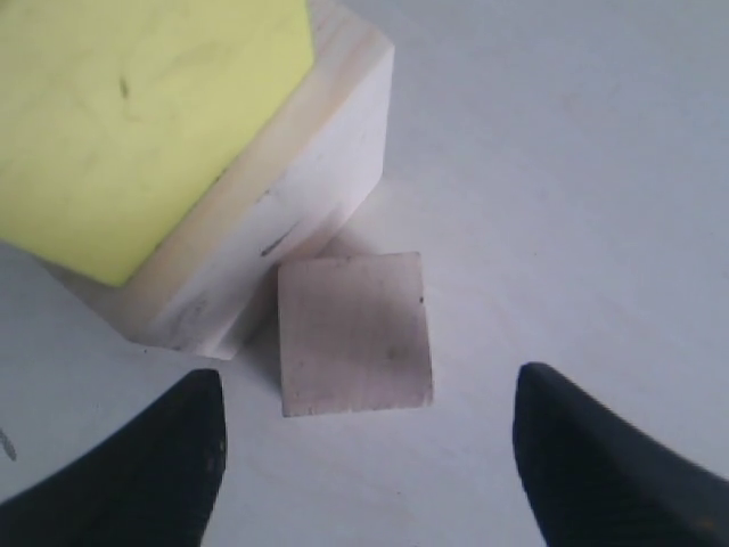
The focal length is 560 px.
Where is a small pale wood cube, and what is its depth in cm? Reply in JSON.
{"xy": [355, 348], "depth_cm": 14.3}
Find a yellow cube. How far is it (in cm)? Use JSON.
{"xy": [132, 99], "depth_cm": 7.6}
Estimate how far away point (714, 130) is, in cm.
19.9
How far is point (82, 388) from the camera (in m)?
0.180
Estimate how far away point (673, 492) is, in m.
0.071
